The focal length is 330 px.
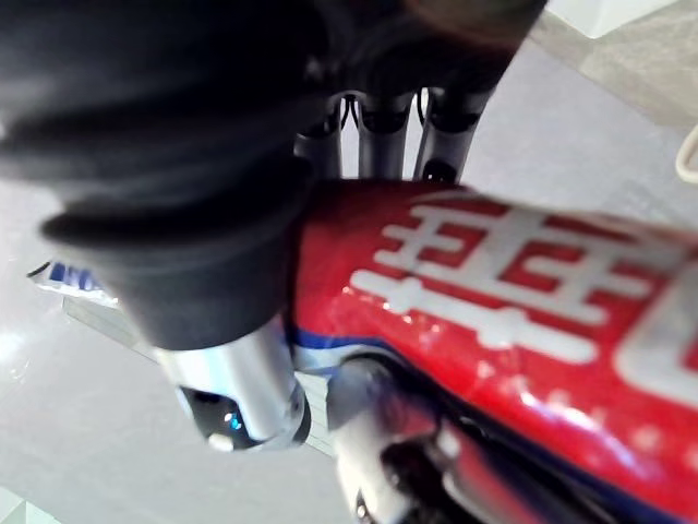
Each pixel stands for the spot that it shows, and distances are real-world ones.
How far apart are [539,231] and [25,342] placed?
38.48 inches

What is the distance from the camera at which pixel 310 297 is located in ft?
0.237

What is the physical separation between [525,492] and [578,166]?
2.010 ft

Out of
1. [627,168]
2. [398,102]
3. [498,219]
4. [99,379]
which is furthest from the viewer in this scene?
[99,379]

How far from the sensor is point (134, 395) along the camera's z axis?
0.702m

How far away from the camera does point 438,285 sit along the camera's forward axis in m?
0.061

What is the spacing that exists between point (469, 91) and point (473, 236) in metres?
0.048

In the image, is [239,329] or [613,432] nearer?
[613,432]

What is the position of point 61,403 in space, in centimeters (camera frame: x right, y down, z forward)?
(-63.2, 29.5, 74.5)

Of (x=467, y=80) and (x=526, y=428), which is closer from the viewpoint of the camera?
(x=526, y=428)

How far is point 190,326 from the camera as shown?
0.065 meters

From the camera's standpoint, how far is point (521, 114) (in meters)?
0.502

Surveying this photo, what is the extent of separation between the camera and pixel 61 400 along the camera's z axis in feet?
2.438

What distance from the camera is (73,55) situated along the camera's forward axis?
0.038 m

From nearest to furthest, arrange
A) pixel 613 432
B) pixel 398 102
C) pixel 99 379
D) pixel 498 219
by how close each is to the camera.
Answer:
1. pixel 613 432
2. pixel 498 219
3. pixel 398 102
4. pixel 99 379

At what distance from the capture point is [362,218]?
7.2 centimetres

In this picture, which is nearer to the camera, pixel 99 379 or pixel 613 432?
pixel 613 432

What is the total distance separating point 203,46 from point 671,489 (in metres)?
0.081

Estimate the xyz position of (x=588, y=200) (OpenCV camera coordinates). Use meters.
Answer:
(0.400, -0.118, 0.528)

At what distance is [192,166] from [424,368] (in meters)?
0.052

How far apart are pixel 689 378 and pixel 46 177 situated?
3.65 inches

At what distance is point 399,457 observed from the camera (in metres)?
0.061

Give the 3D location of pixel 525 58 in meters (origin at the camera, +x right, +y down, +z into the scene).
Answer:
(0.254, -0.295, 0.450)
